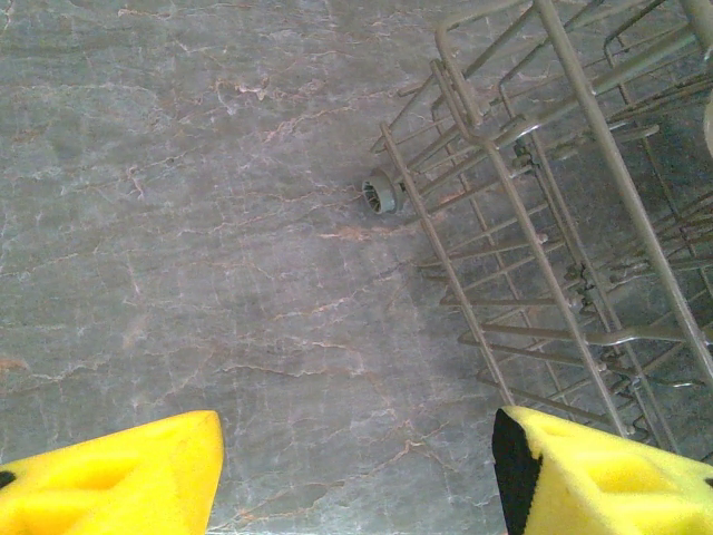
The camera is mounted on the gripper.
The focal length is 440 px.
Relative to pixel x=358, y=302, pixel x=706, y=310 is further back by 71mm.
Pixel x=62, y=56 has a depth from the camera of 296mm.
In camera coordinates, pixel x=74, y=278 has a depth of 285mm.
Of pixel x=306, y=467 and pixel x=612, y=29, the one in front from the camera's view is pixel x=306, y=467.
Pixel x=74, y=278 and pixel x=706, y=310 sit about 520mm from each other.
